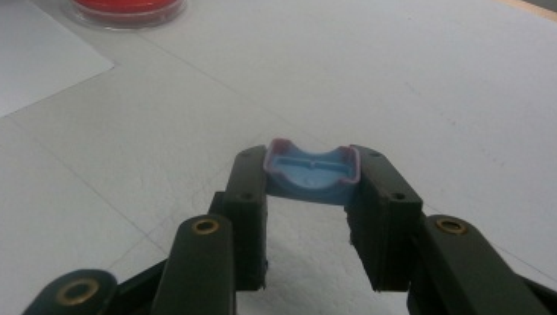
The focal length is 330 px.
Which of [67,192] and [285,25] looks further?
[285,25]

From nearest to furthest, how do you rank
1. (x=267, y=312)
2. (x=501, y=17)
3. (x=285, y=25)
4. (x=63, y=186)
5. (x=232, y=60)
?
1. (x=267, y=312)
2. (x=63, y=186)
3. (x=232, y=60)
4. (x=285, y=25)
5. (x=501, y=17)

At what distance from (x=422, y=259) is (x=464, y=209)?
116mm

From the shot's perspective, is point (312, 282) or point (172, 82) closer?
point (312, 282)

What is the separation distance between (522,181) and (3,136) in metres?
0.261

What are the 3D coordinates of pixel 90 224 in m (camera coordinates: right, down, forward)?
(-0.075, 0.027, 0.131)

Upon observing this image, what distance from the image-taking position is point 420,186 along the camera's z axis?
16.6 cm

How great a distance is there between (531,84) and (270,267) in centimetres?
24.1

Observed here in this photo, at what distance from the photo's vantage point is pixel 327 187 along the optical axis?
0.255 ft

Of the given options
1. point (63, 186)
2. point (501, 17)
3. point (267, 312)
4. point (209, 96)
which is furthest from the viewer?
point (501, 17)

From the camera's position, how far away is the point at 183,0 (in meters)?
0.235

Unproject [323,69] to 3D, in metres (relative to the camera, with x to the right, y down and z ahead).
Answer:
(0.030, -0.058, 0.218)

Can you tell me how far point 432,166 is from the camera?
6.92 inches

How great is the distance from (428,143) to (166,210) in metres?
0.143

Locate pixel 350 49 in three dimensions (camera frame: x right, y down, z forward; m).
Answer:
(0.052, -0.078, 0.239)

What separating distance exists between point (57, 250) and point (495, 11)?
0.391 metres

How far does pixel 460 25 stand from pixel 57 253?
330 mm

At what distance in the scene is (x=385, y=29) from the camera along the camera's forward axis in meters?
0.265

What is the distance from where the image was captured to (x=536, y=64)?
0.261m

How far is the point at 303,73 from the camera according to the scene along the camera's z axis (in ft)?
0.696

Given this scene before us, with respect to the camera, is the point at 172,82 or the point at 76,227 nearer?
the point at 76,227

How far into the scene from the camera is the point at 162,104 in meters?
0.178

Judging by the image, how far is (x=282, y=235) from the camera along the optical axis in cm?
13.9
